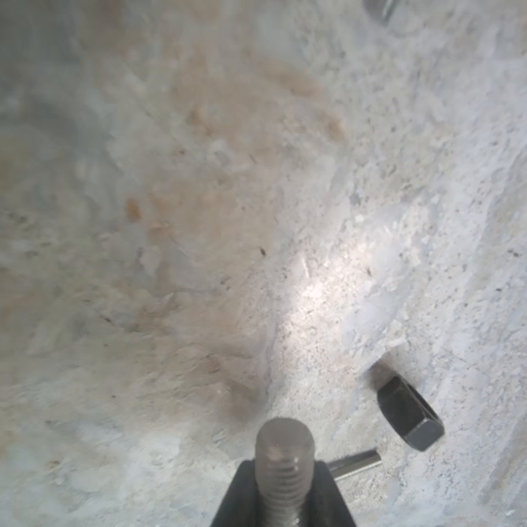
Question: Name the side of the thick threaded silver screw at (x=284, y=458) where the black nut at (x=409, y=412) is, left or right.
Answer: right

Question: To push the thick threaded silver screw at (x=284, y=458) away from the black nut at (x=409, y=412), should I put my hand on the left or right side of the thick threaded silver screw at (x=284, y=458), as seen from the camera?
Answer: right

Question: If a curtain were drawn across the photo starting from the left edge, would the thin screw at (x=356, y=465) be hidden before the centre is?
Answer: no

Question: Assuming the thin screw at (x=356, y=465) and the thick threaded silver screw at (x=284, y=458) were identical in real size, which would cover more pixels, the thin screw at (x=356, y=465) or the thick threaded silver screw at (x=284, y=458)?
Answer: the thick threaded silver screw

